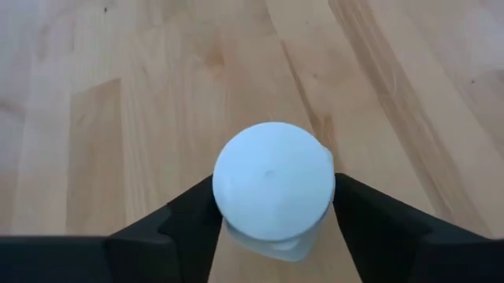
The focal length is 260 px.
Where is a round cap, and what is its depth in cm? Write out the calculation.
Pixel: (273, 181)
Edge pixels: (213, 181), (334, 181)
Span in pixels = 334 - 213 = 121 px
Physical span ≈ 3.9 cm
Depth = focal length · physical span / span in pixels = 260 · 3.9 / 121 = 8.4 cm
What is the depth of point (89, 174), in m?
0.19
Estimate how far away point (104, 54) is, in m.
0.24
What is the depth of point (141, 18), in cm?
24.5
